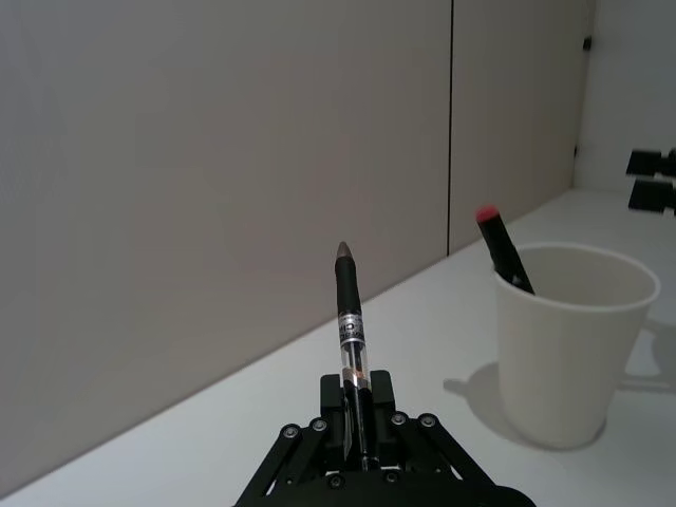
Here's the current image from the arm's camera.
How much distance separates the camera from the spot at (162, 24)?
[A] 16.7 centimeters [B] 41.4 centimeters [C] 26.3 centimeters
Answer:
C
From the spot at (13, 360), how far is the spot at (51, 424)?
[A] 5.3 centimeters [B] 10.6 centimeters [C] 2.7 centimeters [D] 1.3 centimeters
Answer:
A
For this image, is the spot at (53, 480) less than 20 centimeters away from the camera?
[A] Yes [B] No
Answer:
B
